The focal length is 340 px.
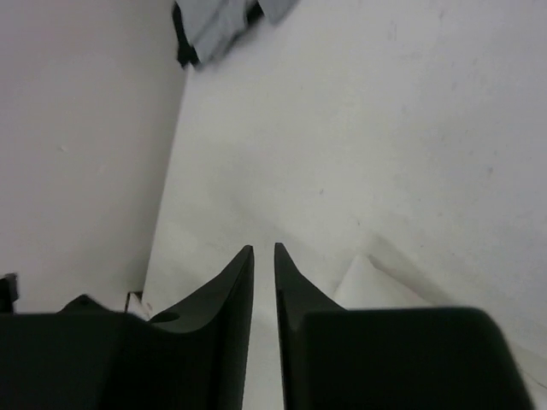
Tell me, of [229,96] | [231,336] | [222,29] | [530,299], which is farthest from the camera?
[229,96]

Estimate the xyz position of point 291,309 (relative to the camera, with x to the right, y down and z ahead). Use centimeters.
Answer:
(0.4, 2.4, 7.9)

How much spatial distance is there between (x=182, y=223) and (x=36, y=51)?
1.149 ft

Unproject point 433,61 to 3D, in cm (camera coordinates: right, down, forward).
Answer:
(12.1, -11.2, 25.4)

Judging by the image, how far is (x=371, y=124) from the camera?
0.29 meters

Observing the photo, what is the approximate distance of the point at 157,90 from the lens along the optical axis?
649 mm

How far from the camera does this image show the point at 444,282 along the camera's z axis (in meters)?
0.23

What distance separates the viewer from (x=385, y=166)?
0.28 meters

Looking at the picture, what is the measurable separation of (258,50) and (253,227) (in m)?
0.23

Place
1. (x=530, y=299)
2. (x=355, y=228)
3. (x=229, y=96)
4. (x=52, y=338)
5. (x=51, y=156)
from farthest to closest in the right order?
(x=51, y=156), (x=229, y=96), (x=355, y=228), (x=530, y=299), (x=52, y=338)

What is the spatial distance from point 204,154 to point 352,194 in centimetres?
29.6

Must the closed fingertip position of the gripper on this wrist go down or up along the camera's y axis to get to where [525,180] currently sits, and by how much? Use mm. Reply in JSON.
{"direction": "up", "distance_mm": 36}

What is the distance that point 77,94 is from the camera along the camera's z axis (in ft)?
1.86

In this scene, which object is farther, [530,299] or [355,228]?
[355,228]

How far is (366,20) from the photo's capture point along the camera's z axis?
308 millimetres

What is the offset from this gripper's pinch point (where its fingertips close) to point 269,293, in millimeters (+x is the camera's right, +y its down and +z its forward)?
(-1, 76, 226)

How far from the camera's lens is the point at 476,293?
0.22m

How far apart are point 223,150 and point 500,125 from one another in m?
0.35

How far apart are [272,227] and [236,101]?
0.20 metres

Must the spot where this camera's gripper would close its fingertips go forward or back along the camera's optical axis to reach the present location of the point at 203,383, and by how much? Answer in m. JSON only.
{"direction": "back", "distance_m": 0.090}

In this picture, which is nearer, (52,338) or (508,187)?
(52,338)

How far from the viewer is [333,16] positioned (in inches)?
13.39

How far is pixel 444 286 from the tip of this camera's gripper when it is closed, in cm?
15.4

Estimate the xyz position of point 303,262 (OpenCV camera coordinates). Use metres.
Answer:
(0.029, 0.055, 0.340)

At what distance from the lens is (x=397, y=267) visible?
10.30 inches

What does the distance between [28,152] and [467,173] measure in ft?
2.06

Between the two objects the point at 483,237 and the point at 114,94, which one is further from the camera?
the point at 114,94
